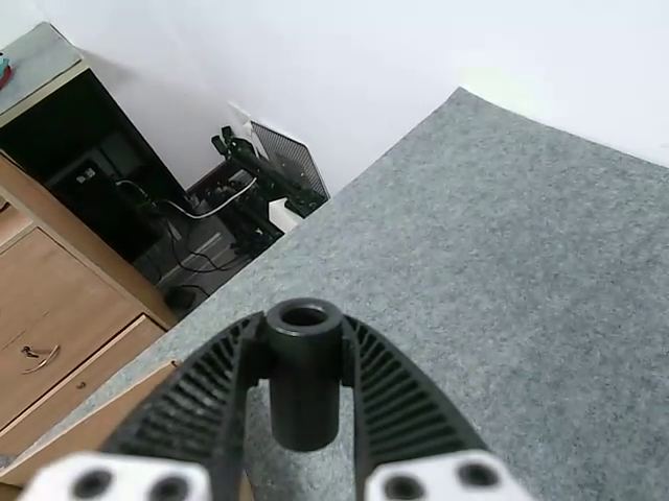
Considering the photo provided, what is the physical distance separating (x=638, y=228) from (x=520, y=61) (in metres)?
0.195

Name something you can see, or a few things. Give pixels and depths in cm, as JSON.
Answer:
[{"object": "black sleeve", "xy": [304, 377], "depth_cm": 12.3}]

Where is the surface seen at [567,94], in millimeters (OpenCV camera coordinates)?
(229, -144, 457)

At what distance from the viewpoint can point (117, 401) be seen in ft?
1.419

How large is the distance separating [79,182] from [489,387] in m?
1.312

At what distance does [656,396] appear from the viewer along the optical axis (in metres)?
0.332

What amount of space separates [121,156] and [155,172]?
10.9cm

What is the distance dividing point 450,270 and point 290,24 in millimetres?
496

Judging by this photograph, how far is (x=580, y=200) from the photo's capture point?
0.435 m

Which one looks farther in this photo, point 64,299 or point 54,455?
point 64,299

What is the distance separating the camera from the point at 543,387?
0.362 metres

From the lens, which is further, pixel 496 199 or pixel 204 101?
pixel 204 101

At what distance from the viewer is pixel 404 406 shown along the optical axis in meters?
0.094

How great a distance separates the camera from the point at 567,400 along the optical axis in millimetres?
351

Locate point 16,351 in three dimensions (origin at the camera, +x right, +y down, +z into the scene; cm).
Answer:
(-69.8, 23.9, 106.6)

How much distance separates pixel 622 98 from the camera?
41.5 centimetres

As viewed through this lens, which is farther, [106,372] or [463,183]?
[106,372]

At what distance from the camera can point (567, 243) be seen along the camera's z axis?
16.47 inches
